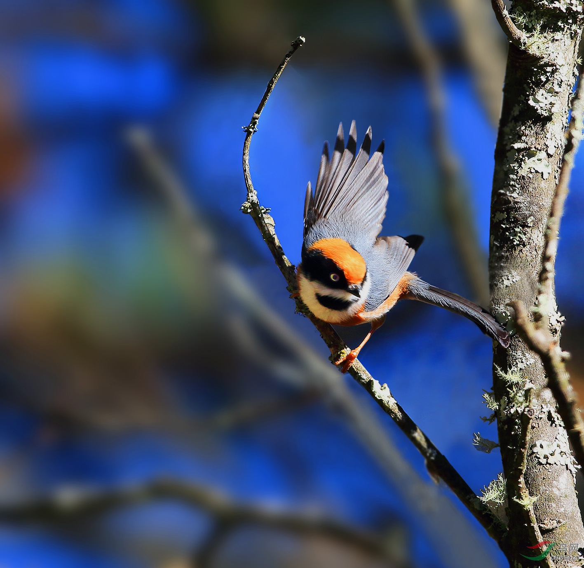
What's the camera's distance to the perched bird at (x=358, y=250)?
A: 2.5 in
B: 1.3 in
C: 10.1 in
D: 5.0 in
=> C: 10.1 in
The spot at pixel (x=116, y=145) is less than 7 in from camera, true?
A: Yes
B: No
=> B: No
Tell me how far into the scene the bare twig at (x=357, y=366) sits, measured from the camera.
A: 6.1 in
B: 8.5 in
=> B: 8.5 in
How far away does the spot at pixel (x=553, y=475) sit from the point where this was shot?
A: 7.9 in
B: 15.2 in
C: 29.3 in
D: 4.1 in
=> A: 7.9 in
What's the depth of the spot at pixel (x=209, y=50) in this frame?
A: 78.2 in
B: 42.4 in
C: 23.0 in
D: 12.5 in
=> D: 12.5 in
